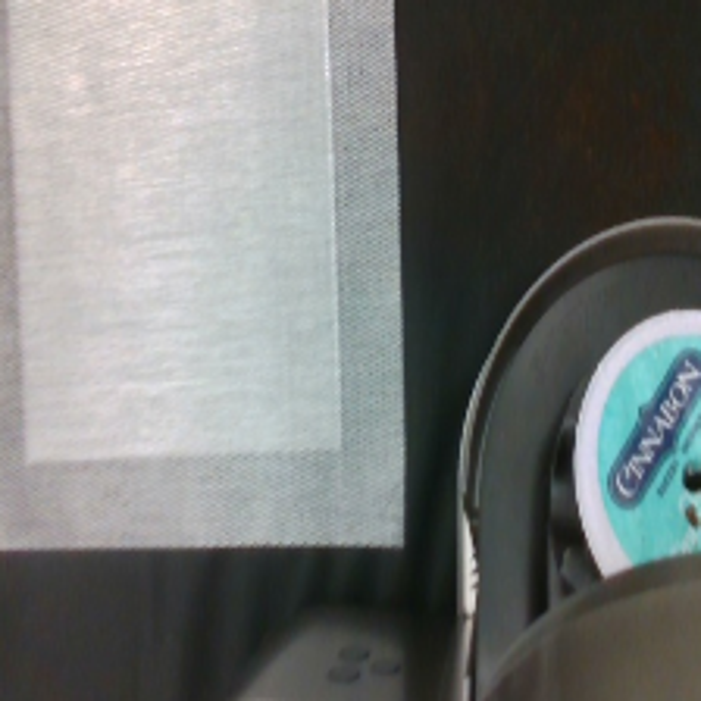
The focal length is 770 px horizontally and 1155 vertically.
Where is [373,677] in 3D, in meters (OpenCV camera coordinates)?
(0.006, 0.107, 0.379)

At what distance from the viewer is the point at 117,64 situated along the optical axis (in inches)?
20.13

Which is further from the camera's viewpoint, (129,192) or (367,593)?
(129,192)

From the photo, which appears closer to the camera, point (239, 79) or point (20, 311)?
point (239, 79)

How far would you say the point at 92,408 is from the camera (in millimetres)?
525

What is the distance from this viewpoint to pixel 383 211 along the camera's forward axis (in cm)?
47.5

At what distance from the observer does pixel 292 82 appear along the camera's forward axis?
0.486 metres

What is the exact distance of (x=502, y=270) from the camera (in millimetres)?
460

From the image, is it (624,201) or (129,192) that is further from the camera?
(129,192)

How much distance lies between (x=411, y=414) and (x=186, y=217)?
6.75 inches

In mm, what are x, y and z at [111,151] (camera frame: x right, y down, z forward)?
(-167, -89, 515)

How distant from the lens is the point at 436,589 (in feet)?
1.541

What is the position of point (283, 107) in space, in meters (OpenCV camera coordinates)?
(-0.050, -0.103, 0.488)

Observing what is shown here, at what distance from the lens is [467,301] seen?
0.465 meters

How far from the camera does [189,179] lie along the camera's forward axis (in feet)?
1.652

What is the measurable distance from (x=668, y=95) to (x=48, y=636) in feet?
1.512

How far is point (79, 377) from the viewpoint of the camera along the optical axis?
1.725ft

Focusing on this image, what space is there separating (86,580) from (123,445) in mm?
68

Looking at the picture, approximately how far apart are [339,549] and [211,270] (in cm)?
14.7

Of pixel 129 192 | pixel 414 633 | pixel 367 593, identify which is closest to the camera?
pixel 414 633

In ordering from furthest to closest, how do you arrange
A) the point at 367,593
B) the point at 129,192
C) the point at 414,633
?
the point at 129,192 → the point at 367,593 → the point at 414,633

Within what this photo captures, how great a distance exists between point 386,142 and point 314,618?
19.8 centimetres

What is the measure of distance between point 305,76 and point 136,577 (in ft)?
0.816
